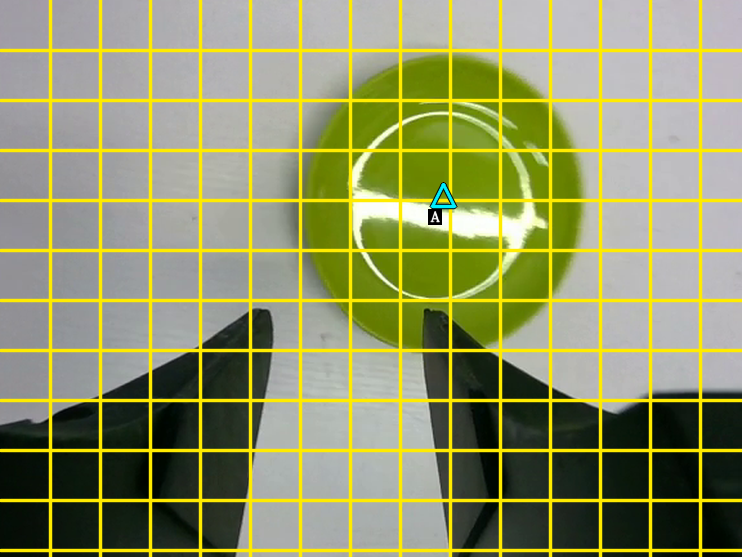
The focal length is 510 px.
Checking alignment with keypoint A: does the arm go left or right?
right

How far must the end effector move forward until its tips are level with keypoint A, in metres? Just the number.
0.117

